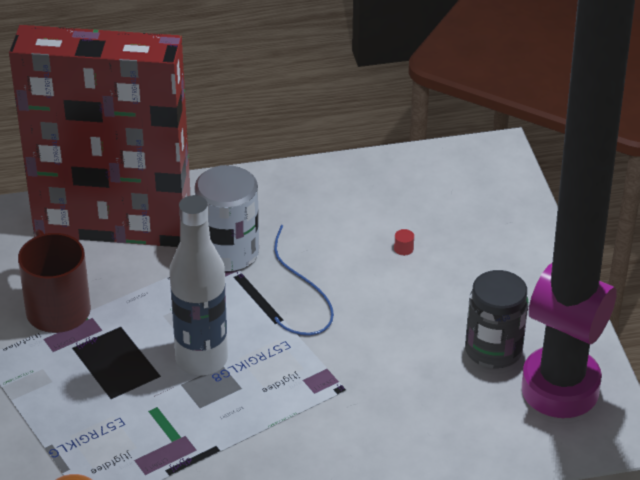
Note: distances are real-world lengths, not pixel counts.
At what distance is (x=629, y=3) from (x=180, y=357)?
689 millimetres

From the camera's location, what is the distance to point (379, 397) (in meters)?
2.004

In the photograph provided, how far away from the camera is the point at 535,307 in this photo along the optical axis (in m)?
1.905

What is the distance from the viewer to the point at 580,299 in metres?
1.876

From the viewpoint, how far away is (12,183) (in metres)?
3.406

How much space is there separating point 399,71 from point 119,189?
1.619 metres

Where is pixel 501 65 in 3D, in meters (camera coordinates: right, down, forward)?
(0.296, -0.285, 2.929)

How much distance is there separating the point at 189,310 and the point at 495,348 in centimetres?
34.5

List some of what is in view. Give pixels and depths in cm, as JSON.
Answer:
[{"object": "box", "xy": [102, 132], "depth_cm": 206.9}, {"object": "can", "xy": [231, 213], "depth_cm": 208.2}]

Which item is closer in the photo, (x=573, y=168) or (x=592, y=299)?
(x=573, y=168)

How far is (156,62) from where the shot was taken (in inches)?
78.42

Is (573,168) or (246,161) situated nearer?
(573,168)

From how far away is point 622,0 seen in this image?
1.598 meters

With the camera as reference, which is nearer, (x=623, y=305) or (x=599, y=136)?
(x=599, y=136)

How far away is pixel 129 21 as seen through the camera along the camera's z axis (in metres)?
3.790

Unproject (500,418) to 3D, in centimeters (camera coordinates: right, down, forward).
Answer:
(19.9, 19.7, 198.2)

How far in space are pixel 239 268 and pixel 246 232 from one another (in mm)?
54

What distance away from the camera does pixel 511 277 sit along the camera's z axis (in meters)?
2.001
